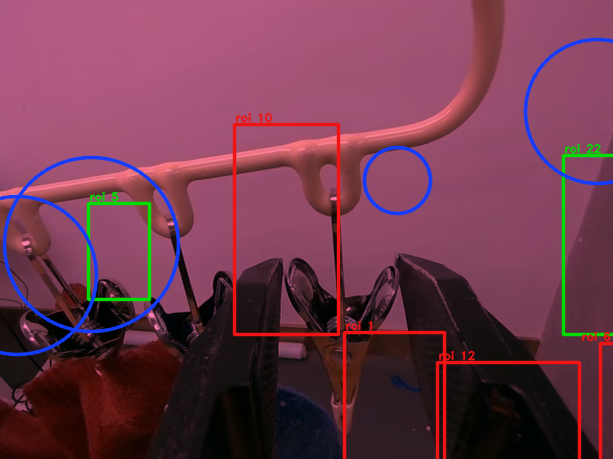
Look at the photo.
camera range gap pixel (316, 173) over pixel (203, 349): 5.3 centimetres.
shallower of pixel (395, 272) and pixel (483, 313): Pixel (483, 313).
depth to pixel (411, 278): 9.4 centimetres.
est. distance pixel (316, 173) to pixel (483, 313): 6.6 centimetres.
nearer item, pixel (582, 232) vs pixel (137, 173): Pixel (137, 173).
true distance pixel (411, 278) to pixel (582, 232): 81.7 centimetres.
